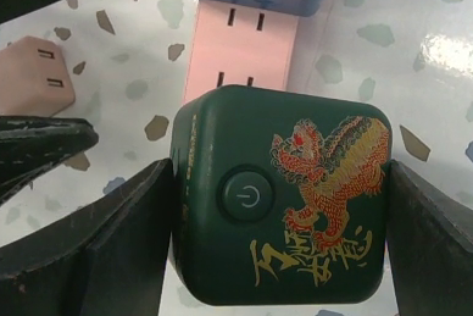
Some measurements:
Q: i wonder if the dark green cube is wider than 100 mm
Format: JSON
A: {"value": false}
Q: Checking: how far is the dark green cube from my camera right now (millimeters)? Format: JSON
A: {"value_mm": 124}
Q: How far does the plug at pixel (23, 81) lie from the point of view of this shot (millimeters)? Format: JSON
A: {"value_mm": 257}
